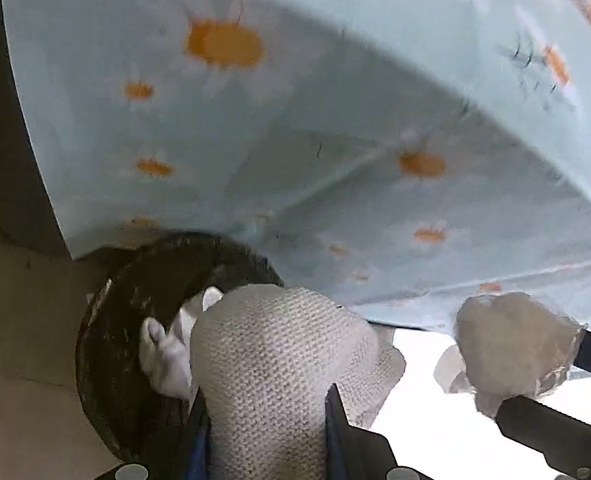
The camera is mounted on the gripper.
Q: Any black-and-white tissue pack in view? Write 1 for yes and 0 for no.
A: 0
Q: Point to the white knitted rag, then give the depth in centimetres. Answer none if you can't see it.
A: (276, 369), 10 centimetres
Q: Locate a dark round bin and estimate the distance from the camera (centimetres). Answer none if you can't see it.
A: (131, 355), 47 centimetres
